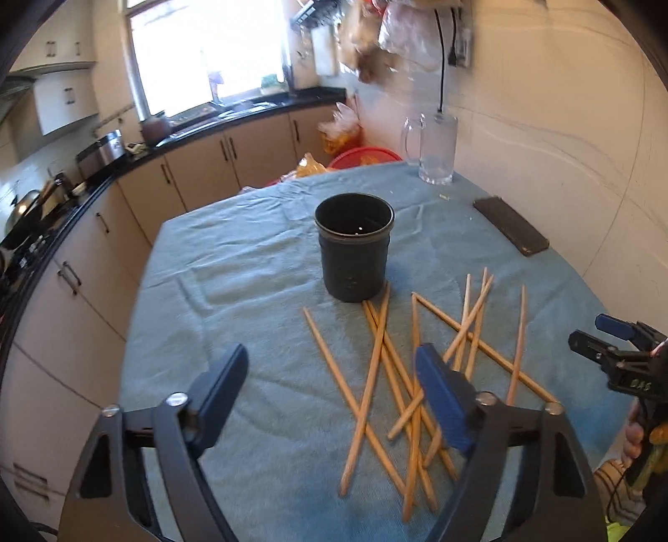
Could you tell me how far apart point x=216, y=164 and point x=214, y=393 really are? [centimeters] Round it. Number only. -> 147
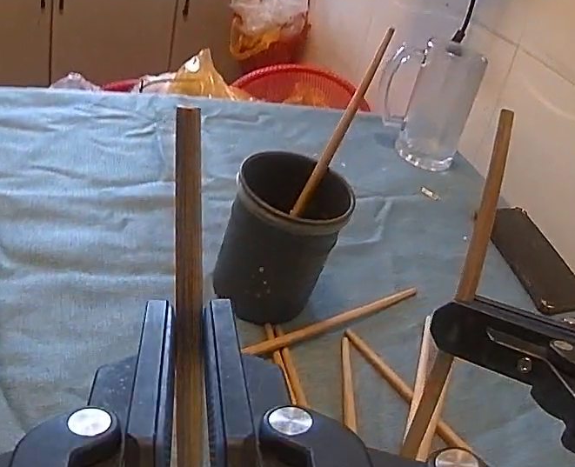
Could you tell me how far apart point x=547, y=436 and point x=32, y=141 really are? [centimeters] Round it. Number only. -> 54
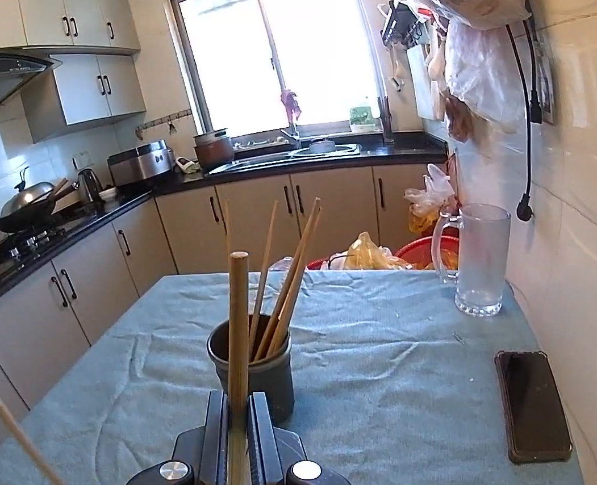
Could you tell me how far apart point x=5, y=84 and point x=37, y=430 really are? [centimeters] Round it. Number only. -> 147
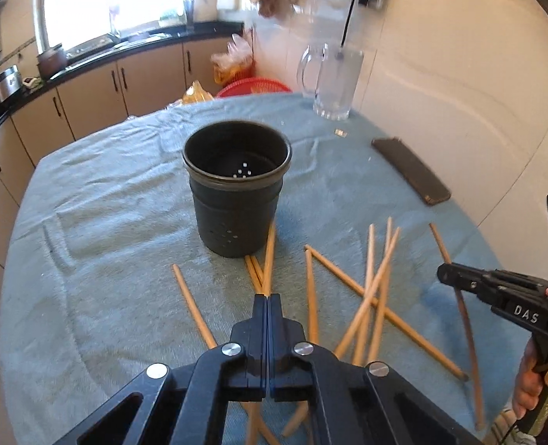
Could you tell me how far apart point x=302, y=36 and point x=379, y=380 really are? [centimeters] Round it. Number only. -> 95
